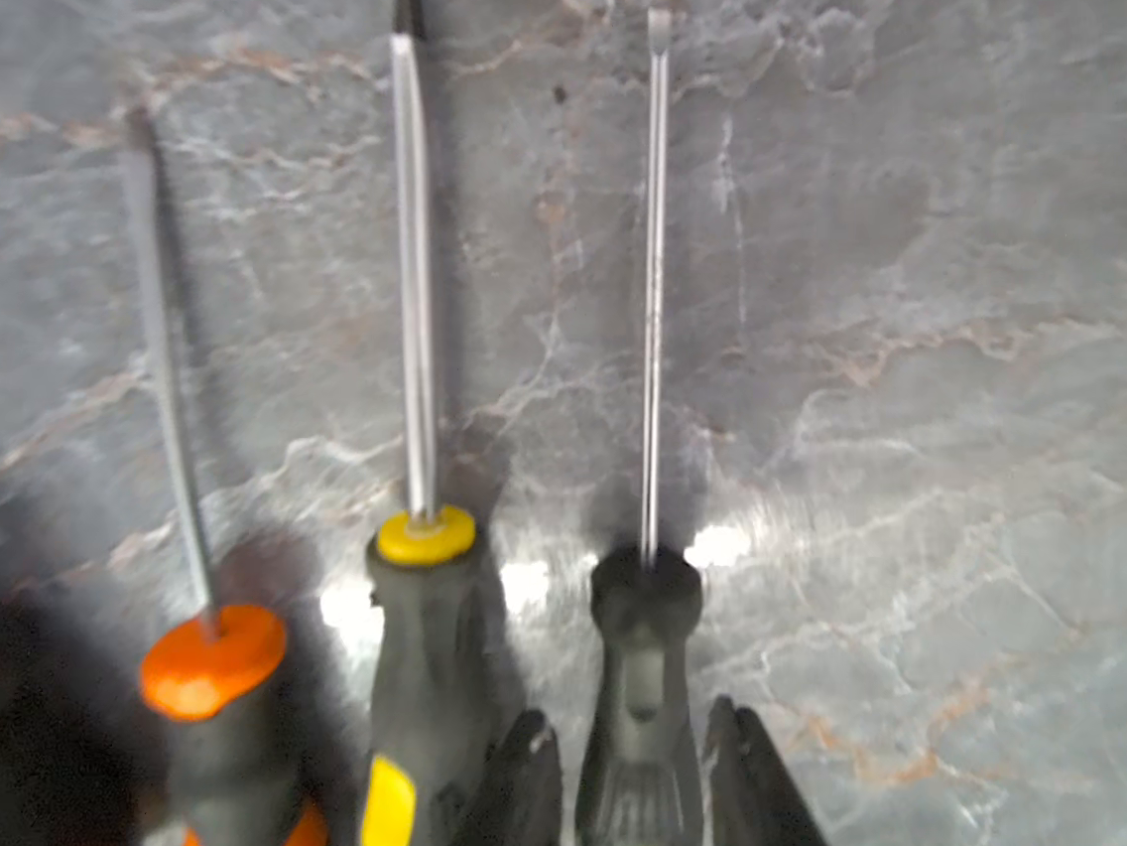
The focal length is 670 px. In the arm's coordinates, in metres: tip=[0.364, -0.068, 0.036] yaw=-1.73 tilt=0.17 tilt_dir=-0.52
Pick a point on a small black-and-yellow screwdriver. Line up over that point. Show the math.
Small black-and-yellow screwdriver: pixel (636, 784)
Where the gripper would land: (627, 702)
Offset right in the image ≈ 0.001 m
Offset up in the image ≈ -0.014 m
Image right, in the arm's axes = (cos(yaw), sin(yaw)) = (cos(-1.73), sin(-1.73)) = (-0.159, -0.987)
Image up, in the arm's axes = (-sin(yaw), cos(yaw)) = (0.987, -0.159)
Move = offset right × image right + offset up × image up = 0.001 × (-0.159, -0.987) + (-0.014) × (0.987, -0.159) = (-0.014, 0.001) m
Goal = tip + move = (0.364, -0.068) + (-0.014, 0.001) = (0.350, -0.067) m
Length of the move = √((-0.014)² + 0.001²) = 0.014 m
Lined up before moving (within 0.02 m)? 0.014 < 0.02, so yes
